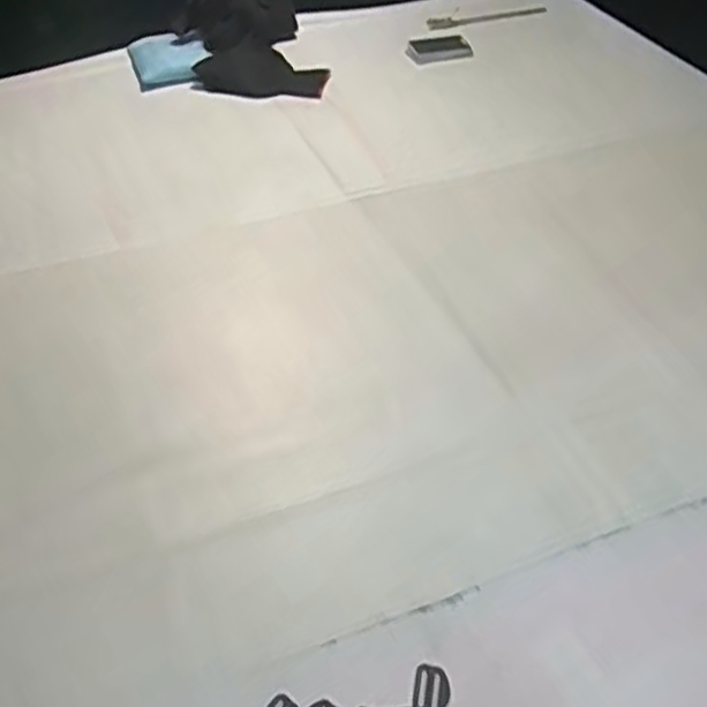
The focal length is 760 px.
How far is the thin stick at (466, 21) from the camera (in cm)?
122.7
